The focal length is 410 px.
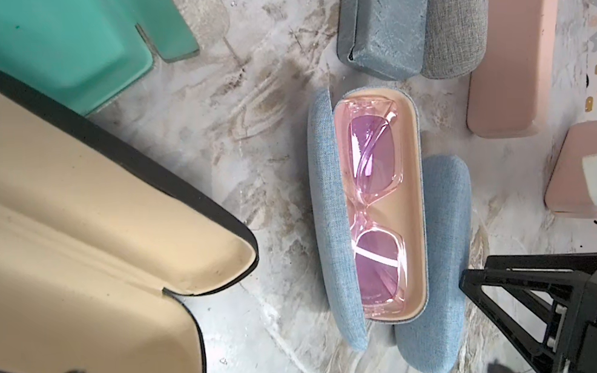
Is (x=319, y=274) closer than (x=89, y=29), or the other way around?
(x=89, y=29)

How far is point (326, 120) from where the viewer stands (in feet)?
0.755

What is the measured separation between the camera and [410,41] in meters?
0.301

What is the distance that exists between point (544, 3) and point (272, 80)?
0.301 meters

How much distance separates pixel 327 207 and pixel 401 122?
0.084 meters

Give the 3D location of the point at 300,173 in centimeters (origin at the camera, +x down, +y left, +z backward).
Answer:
(-0.9, -0.1, -28.2)

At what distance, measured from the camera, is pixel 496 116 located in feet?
1.336

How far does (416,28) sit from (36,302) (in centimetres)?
28.9

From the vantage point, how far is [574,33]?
652 mm

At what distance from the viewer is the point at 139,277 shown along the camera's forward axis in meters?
0.205

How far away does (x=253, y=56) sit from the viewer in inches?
9.87

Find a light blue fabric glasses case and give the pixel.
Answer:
(325, 220)

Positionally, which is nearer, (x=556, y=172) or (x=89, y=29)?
(x=89, y=29)

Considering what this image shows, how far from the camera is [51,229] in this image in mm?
182

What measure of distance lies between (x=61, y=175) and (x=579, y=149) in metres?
0.663

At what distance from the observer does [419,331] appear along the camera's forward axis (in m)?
0.335

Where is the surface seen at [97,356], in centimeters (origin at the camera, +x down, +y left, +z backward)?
(6.7, 8.5, -17.4)

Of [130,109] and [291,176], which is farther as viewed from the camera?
[291,176]
